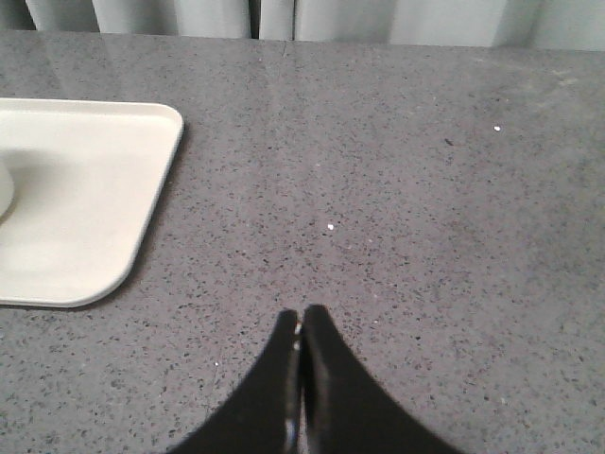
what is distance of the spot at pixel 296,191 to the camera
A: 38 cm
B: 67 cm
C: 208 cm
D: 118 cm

A

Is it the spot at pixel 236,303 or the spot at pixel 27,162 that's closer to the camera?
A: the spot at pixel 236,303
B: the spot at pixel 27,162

A

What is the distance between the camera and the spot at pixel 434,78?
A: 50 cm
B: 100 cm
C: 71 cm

A

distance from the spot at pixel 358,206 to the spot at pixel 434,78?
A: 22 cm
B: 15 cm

A

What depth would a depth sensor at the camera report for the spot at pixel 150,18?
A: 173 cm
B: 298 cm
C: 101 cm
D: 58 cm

D

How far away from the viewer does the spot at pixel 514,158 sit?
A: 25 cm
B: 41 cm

B

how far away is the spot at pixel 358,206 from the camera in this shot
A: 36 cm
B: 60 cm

A

